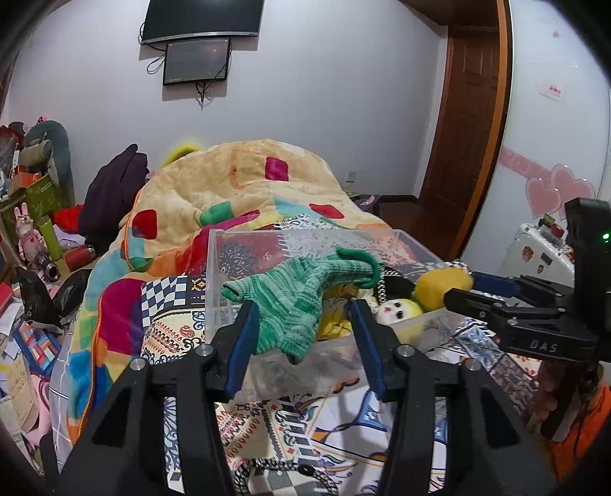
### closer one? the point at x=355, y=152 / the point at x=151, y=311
The point at x=151, y=311 is nearer.

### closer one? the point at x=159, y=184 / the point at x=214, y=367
The point at x=214, y=367 is nearer.

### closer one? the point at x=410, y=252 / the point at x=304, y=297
The point at x=304, y=297 is nearer.

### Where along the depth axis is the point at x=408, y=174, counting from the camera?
214.0 cm from the camera.

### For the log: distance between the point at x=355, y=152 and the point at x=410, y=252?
They're about 169.1 cm apart.

